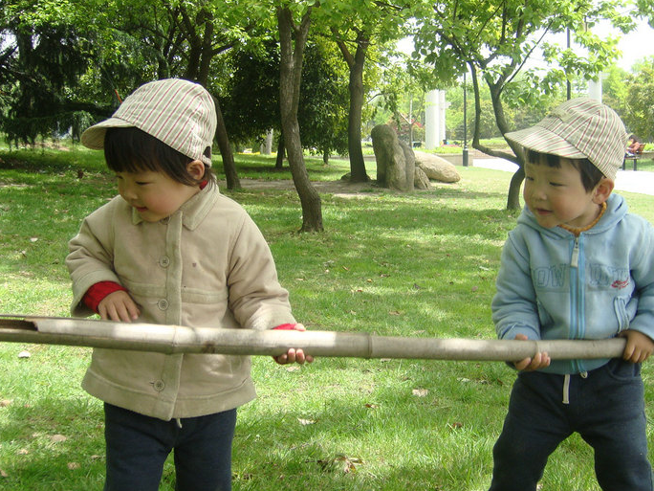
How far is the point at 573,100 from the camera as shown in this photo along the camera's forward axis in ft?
9.45

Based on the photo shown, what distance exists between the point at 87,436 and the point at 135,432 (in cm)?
167

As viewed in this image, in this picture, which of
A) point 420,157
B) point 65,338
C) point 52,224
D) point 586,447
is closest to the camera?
point 65,338

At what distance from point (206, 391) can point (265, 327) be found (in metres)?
0.28

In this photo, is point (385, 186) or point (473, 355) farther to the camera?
point (385, 186)

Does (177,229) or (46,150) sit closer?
(177,229)

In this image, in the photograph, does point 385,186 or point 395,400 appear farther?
point 385,186

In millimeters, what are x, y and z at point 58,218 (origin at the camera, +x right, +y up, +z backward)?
(-4236, 422, -12284)

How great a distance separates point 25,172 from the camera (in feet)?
63.2

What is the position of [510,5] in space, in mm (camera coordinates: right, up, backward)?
(3186, 4173, -13258)

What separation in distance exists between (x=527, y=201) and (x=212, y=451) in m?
1.36

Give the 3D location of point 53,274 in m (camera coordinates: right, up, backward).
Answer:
(-2.87, -0.30, -8.15)

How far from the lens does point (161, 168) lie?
2374 mm

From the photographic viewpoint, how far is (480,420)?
13.6ft

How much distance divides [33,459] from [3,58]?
64.8 feet

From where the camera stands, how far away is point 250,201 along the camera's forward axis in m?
16.5

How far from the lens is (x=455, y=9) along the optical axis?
13340mm

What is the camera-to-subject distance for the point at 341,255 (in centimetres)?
1020

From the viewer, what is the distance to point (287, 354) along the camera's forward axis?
218 cm

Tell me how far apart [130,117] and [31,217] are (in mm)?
10630

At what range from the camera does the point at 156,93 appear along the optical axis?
244 cm

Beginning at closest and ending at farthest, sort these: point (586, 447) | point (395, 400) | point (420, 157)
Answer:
point (586, 447) → point (395, 400) → point (420, 157)

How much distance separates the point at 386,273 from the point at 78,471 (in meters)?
5.91
